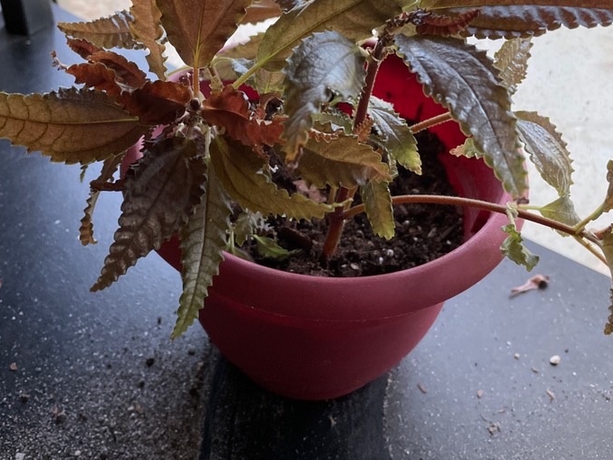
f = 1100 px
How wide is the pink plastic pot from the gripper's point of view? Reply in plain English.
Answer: In reality, the pink plastic pot is 129mm wide.
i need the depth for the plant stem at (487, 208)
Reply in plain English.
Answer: Along the camera's viewing axis, the plant stem at (487, 208) is 432mm out.
